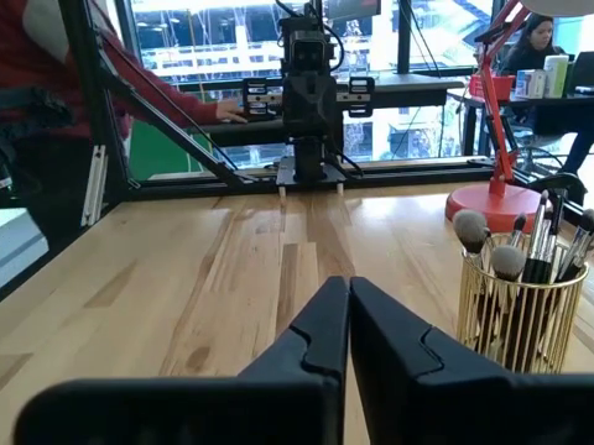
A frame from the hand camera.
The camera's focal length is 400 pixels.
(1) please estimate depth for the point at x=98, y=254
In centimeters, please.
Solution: Roughly 56.0 centimeters from the viewpoint.
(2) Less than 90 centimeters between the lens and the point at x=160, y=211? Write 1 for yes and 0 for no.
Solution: 1
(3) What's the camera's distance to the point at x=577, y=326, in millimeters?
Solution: Depth: 348 millimeters.
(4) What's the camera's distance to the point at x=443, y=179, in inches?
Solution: Looks like 29.5 inches.
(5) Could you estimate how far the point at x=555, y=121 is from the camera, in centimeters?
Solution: About 260.2 centimeters from the camera.
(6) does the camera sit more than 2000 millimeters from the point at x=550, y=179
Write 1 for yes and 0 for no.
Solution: 0
